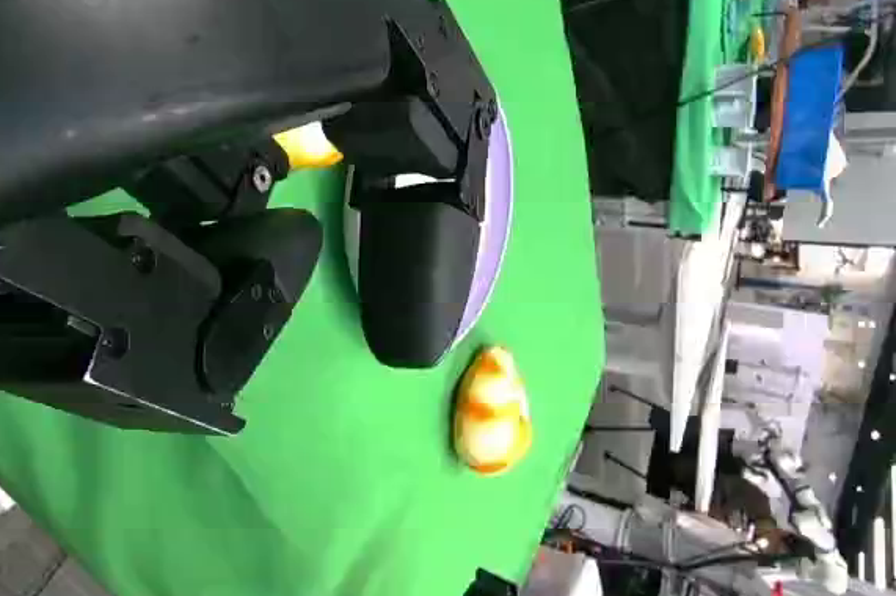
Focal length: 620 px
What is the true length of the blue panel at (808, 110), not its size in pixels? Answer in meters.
0.243
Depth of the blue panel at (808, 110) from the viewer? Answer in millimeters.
1038
